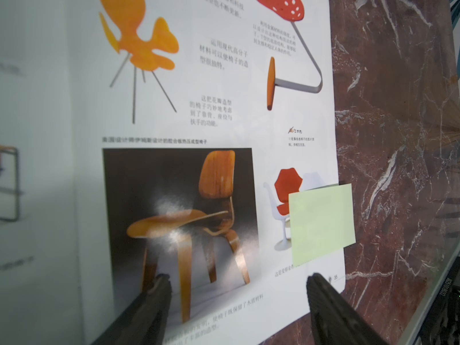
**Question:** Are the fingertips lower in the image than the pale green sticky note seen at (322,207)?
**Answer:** Yes

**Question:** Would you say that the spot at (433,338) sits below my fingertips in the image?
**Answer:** Yes

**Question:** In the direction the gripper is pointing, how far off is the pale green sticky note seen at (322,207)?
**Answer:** 2.7 inches

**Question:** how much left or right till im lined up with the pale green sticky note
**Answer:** Right: 2.8 inches

